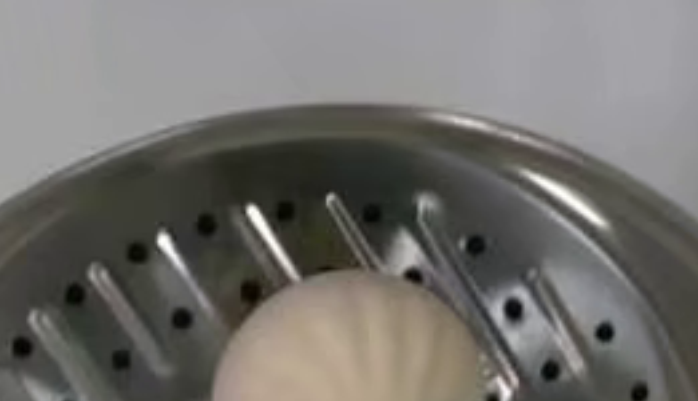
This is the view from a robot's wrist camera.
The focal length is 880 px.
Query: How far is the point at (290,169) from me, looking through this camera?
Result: roughly 274 mm
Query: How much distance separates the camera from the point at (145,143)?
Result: roughly 204 mm
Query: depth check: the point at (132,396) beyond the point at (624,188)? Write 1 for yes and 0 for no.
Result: 1
